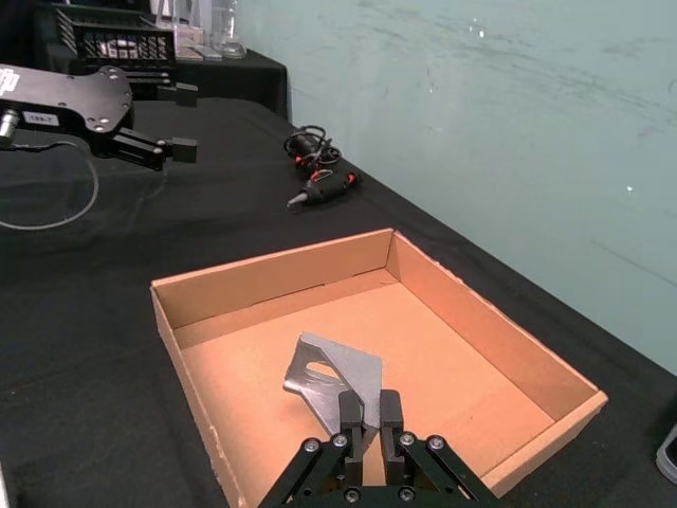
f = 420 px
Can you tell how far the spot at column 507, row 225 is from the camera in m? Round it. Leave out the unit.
0.74
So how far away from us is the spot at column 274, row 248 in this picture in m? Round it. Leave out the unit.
0.39
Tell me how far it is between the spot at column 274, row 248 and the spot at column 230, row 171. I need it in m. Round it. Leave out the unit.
0.18
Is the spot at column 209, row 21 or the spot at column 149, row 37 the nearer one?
spot at column 149, row 37
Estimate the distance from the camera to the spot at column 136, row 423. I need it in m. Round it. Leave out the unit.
0.23
